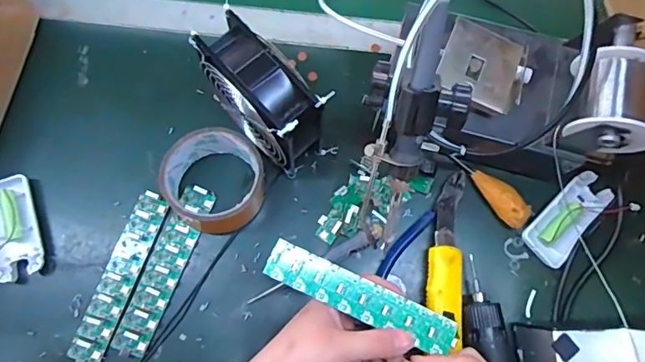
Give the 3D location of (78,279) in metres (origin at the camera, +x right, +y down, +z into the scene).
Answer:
(-0.224, 0.090, 0.454)

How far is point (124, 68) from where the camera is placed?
50.2cm

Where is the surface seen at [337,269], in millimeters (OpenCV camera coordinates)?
(12, 71, 396)

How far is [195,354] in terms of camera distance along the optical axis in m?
0.440

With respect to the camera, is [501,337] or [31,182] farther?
[31,182]

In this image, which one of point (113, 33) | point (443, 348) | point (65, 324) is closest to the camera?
point (443, 348)

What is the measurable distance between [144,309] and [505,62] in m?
0.382

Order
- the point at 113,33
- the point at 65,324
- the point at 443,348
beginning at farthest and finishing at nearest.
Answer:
the point at 113,33
the point at 65,324
the point at 443,348

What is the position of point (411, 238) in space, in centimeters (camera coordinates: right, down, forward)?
(8.4, 5.4, 46.3)

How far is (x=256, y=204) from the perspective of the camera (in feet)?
1.545

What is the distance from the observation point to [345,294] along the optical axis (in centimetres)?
39.3

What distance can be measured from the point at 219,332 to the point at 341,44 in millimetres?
311

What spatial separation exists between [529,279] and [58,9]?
54.7 cm

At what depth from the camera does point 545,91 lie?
424 millimetres

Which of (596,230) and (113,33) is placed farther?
(113,33)

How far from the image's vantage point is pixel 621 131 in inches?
14.35

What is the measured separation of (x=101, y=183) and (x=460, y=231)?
0.349m

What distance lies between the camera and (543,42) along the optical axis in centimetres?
43.9

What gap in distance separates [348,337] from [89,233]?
267 mm

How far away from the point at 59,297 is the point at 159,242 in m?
0.099

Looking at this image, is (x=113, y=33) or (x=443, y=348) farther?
(x=113, y=33)

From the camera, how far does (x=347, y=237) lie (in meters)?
0.459

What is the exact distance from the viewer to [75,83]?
49.4 cm
